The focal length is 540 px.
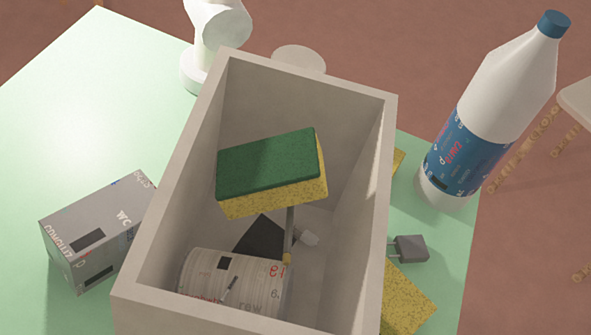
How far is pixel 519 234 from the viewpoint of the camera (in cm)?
177.9

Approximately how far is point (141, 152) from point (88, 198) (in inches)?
6.40

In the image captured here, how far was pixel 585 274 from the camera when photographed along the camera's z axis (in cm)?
165.9

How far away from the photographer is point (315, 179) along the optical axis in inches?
19.05

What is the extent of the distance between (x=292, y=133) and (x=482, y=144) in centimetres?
28.2

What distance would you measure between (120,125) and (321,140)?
306 millimetres

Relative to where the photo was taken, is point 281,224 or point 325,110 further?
point 281,224

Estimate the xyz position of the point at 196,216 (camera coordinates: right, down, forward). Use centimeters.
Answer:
(-12.2, 6.1, 66.6)

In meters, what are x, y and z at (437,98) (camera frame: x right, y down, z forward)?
(0.559, -0.270, 2.128)

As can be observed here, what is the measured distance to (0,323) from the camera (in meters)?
0.57

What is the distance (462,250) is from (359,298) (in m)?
0.35

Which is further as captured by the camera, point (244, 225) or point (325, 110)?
point (244, 225)

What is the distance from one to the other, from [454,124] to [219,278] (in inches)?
14.37

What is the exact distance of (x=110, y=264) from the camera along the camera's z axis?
1.982ft

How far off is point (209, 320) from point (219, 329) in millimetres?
13

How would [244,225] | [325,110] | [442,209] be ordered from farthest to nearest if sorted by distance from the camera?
1. [442,209]
2. [244,225]
3. [325,110]

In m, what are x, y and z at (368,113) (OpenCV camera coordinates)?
(0.081, -0.060, 0.598)

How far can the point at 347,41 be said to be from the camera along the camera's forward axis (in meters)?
2.24

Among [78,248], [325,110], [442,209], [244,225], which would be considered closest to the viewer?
[78,248]

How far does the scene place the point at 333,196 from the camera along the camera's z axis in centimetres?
71.9

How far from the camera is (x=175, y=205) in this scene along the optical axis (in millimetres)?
483

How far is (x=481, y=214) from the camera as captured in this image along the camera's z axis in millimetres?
1798

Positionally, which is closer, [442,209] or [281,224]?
[281,224]
